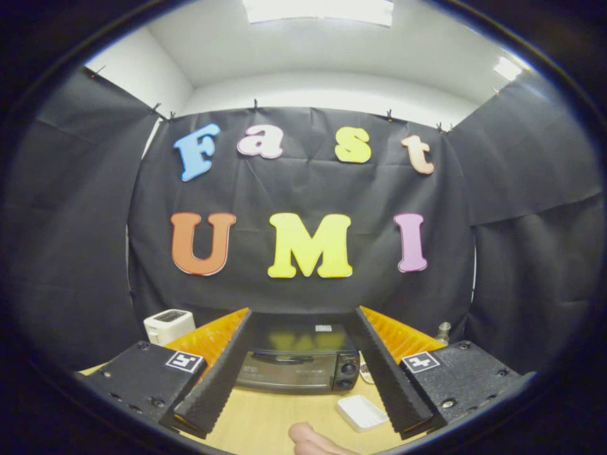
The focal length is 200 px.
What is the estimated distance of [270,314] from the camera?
73.3 cm

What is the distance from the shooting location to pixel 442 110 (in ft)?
3.915

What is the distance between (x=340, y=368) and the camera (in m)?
0.344

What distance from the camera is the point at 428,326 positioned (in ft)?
2.457

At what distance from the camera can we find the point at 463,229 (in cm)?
86.1

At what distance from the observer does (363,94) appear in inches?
47.01

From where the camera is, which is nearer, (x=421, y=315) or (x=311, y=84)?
(x=421, y=315)

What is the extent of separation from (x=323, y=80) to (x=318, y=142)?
996 millimetres

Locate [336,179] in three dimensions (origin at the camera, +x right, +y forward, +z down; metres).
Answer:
(0.148, 0.900, -0.251)

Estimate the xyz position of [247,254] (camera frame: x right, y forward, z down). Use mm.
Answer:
(-227, 798, 127)

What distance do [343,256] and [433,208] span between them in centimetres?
56.3

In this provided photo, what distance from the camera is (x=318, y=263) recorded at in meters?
0.815

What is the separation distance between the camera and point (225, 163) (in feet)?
2.901

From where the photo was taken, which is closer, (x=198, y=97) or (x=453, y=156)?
(x=453, y=156)

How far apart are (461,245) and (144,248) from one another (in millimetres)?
1604

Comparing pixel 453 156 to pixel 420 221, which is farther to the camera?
pixel 453 156

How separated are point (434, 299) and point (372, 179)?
75.2 cm

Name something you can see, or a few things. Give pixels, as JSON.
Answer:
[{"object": "wooden table", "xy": [270, 417]}]
